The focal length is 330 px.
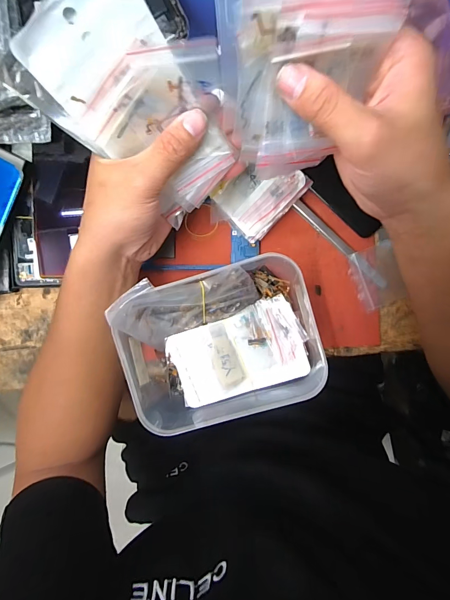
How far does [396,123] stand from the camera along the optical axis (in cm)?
18.5

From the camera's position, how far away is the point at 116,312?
11.08 inches

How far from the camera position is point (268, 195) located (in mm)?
299

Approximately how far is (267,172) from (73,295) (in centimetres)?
18.1

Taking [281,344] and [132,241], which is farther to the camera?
[281,344]

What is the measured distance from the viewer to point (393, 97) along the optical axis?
0.192 meters

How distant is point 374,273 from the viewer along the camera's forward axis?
334 mm

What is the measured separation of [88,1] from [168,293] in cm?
19.4

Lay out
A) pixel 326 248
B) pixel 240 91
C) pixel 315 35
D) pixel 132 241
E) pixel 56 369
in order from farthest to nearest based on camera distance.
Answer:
pixel 326 248 > pixel 56 369 > pixel 132 241 > pixel 240 91 > pixel 315 35

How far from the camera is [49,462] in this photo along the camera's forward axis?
12.38 inches

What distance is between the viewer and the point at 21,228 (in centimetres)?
34.4

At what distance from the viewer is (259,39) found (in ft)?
0.581

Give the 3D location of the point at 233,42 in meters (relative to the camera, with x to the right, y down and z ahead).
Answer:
(0.005, -0.138, 0.179)

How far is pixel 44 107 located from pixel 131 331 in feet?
0.585

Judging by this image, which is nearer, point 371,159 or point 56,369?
point 371,159

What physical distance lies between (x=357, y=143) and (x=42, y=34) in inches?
7.15

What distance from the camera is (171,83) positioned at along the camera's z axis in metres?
0.210

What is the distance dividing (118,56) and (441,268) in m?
0.255

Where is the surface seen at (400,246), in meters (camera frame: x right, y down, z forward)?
(0.137, -0.042, 0.260)

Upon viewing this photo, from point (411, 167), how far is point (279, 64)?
9.6 centimetres

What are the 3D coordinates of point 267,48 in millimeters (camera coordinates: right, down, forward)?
(23, -137, 182)

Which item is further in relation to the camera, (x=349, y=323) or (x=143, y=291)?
(x=349, y=323)

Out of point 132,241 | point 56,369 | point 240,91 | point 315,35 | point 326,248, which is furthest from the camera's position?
point 326,248
